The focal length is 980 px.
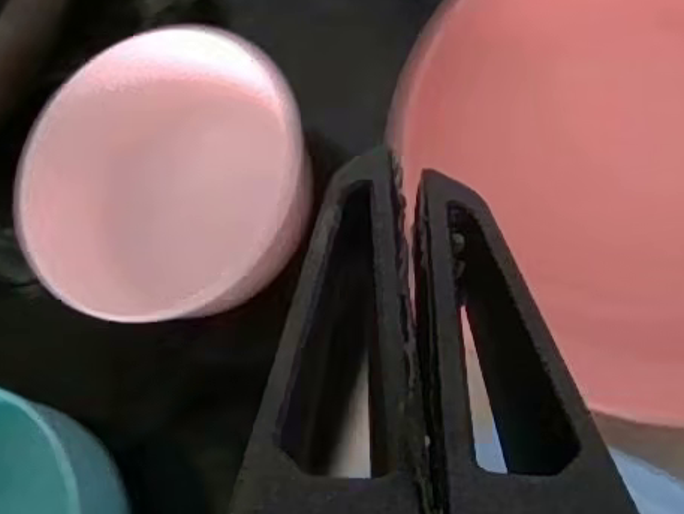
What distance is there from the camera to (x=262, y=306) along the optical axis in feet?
1.315

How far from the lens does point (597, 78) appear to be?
39.1cm

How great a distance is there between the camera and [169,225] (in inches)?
16.00

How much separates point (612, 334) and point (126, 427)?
0.200 meters

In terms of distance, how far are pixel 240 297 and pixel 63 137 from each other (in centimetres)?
10.7

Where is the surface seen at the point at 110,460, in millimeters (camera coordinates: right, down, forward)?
(-97, 85, 402)

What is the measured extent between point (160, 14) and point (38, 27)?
58mm

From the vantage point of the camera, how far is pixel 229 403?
1.292 feet

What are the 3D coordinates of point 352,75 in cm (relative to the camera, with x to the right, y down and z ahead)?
(0.4, -7.9, 42.2)

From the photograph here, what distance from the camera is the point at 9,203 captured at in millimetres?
456

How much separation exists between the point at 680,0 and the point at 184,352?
248mm

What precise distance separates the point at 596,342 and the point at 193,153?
0.603ft

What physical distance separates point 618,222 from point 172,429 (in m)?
0.196

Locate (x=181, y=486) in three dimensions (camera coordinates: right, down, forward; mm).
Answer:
(-65, 92, 390)

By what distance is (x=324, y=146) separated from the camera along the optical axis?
1.358ft

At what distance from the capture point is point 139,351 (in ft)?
1.359

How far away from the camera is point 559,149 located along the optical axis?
0.386 meters

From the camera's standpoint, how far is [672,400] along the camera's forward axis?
33.1 centimetres
